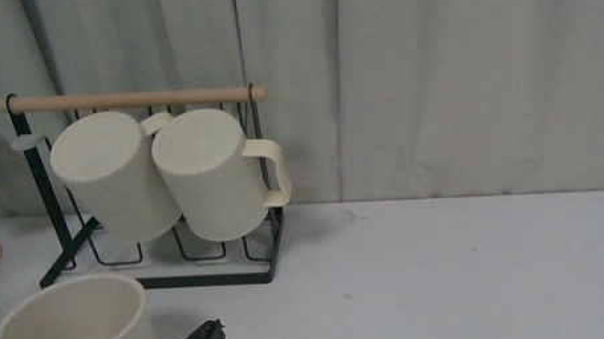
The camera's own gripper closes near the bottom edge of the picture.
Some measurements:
In image terms, is the cup @ column 73, row 338 left of the end effector?
=> yes
In the direction the gripper is pointing, how far off is the cup @ column 73, row 338 in mm?
=> about 221 millimetres
